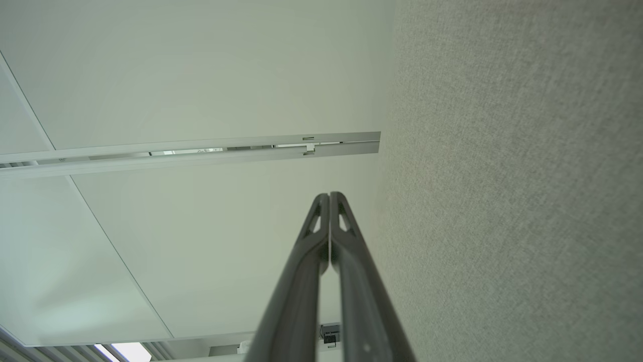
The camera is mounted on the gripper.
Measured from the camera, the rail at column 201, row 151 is 0.76 m away.
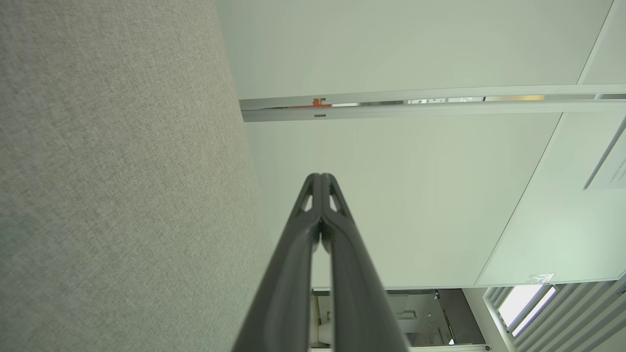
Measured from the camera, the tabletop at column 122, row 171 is 0.16 m away.
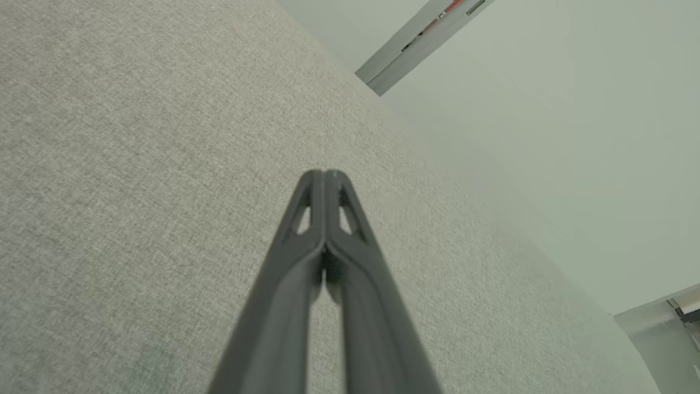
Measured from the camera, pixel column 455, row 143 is 0.86 m away.
